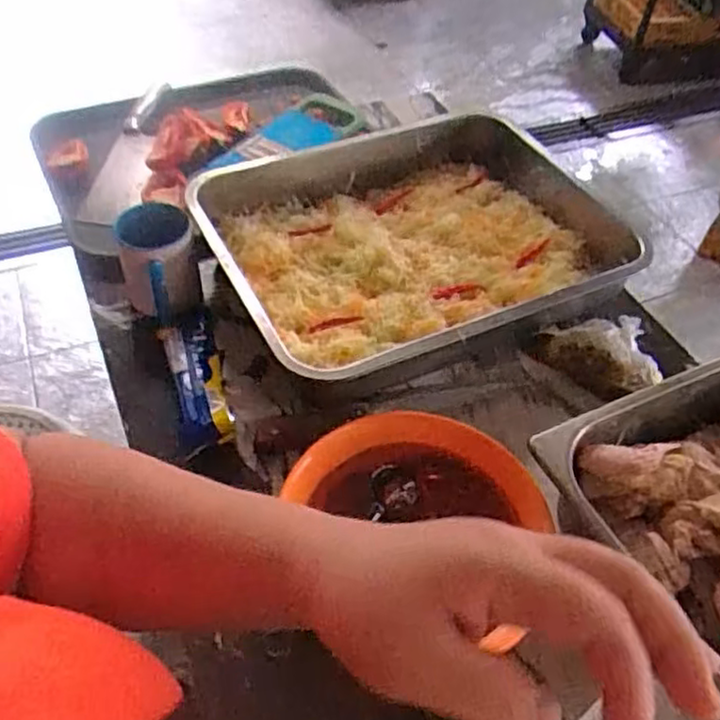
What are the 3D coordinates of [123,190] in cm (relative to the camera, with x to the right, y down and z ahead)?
(-31.7, -22.7, 92.8)

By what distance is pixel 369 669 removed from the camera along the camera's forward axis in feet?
0.77

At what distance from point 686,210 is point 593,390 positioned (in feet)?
6.83

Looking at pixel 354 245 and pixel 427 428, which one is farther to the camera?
pixel 354 245

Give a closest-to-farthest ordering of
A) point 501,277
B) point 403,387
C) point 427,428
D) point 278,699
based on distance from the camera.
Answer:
point 278,699 → point 427,428 → point 403,387 → point 501,277

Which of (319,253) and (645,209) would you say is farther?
(645,209)

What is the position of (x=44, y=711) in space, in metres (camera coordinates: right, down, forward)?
(-0.095, 0.106, 0.207)

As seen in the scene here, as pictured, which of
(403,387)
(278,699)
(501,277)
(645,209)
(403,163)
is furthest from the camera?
(645,209)

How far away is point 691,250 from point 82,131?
80.61 inches

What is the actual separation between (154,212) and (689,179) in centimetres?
240.3

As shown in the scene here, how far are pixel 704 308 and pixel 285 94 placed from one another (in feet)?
5.35

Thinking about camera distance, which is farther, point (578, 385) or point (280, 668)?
point (578, 385)

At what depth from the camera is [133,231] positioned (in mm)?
750

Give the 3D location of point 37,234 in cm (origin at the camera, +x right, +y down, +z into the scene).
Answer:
(-97.5, -38.0, 208.6)

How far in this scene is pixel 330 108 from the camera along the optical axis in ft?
3.47

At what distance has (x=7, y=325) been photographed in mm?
2004

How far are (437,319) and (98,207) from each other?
50.9 centimetres

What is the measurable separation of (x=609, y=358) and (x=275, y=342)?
1.159 feet

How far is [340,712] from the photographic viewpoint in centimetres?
50.8

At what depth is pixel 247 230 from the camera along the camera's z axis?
0.83 metres

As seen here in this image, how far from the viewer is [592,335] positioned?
2.422ft

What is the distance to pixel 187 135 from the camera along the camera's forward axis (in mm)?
1001

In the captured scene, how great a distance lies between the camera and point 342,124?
41.23 inches
